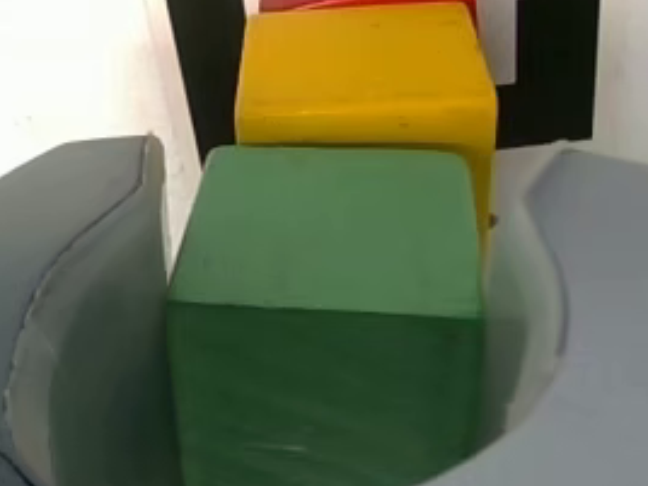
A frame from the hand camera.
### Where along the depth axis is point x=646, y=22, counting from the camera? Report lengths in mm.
Depth: 229 millimetres.

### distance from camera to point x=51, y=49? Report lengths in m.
Looks like 0.227 metres.

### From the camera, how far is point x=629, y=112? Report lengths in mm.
Its depth is about 242 millimetres.

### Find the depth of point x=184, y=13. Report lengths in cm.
That's 22.3 centimetres.

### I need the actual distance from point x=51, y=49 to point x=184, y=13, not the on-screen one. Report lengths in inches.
Just about 1.4 inches.

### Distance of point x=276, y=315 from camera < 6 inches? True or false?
true

